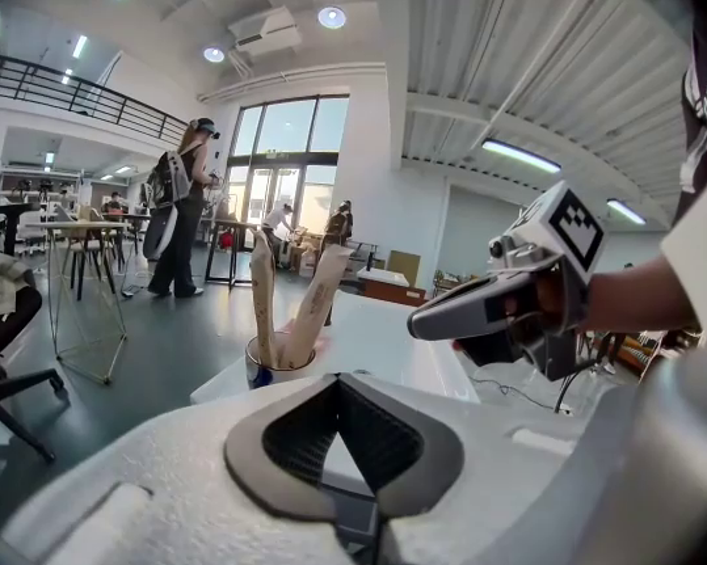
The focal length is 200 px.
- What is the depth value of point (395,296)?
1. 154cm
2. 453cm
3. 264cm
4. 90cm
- 1.
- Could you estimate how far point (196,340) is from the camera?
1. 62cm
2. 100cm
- 2.
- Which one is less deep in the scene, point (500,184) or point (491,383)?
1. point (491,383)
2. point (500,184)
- 1.
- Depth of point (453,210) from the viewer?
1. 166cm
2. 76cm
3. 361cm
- 3.
